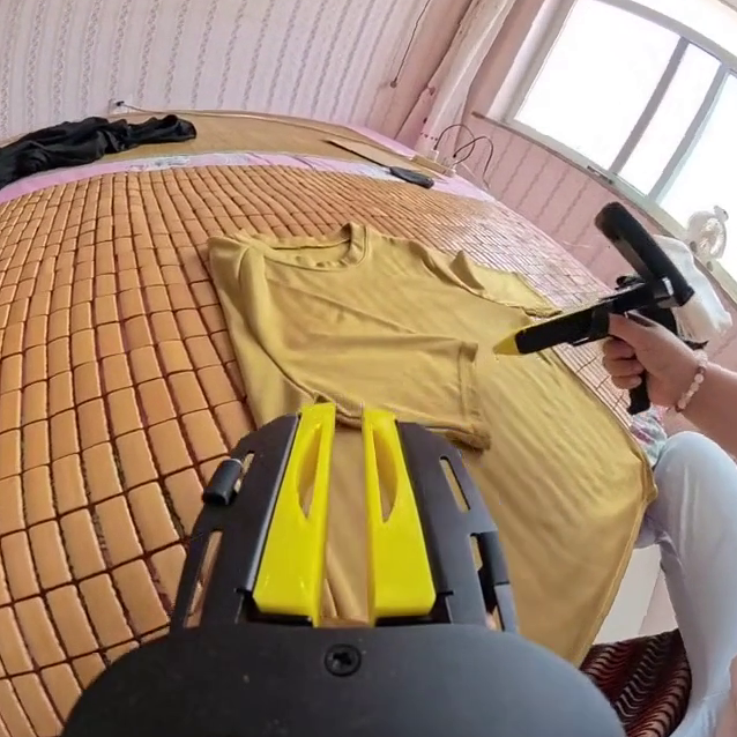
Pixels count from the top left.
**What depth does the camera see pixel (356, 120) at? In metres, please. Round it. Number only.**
1.67

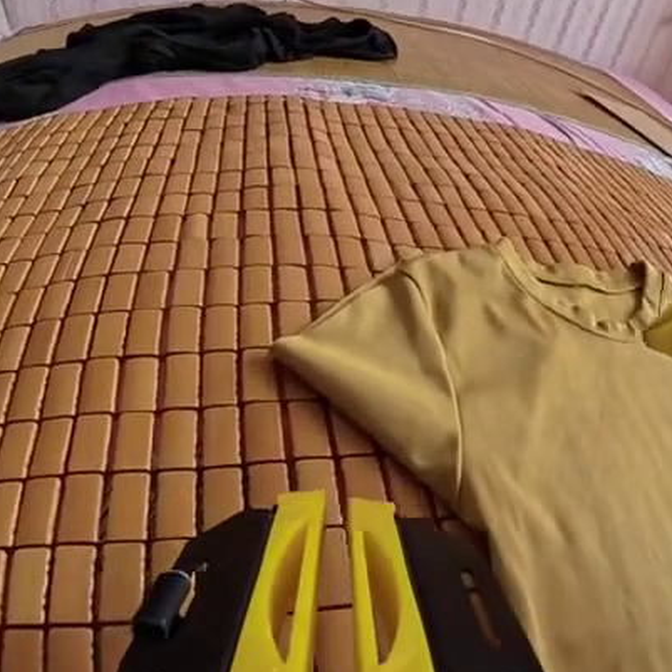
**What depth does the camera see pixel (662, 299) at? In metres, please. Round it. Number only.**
0.42

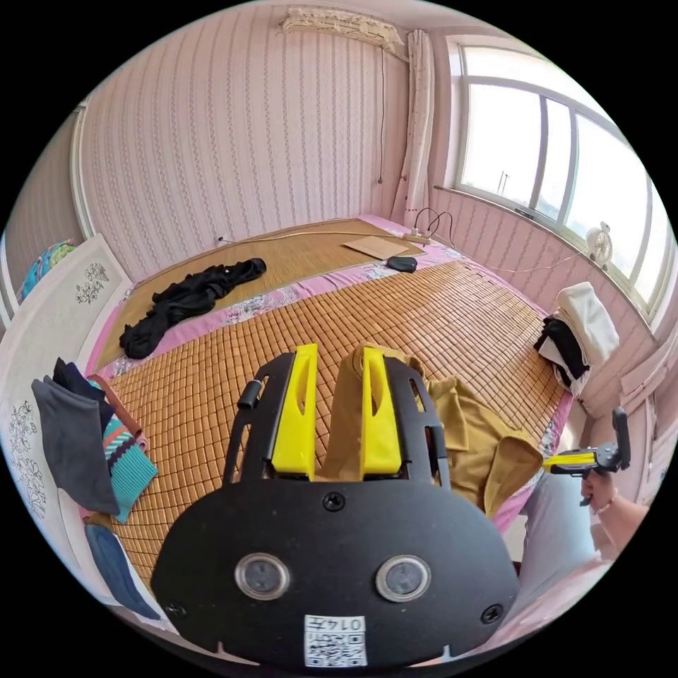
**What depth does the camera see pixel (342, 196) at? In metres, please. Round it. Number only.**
1.47

